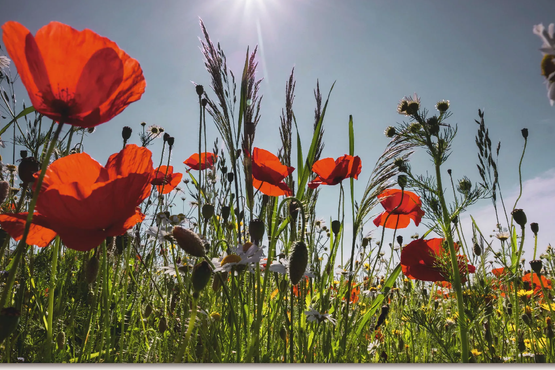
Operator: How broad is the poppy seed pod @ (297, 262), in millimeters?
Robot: 10
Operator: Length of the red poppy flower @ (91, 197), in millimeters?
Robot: 72
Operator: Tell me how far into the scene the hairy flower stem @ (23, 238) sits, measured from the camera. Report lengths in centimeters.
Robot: 19.0
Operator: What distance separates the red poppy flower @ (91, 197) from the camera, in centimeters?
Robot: 20.8
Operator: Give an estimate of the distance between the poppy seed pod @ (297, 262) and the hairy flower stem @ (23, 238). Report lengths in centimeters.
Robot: 12.4
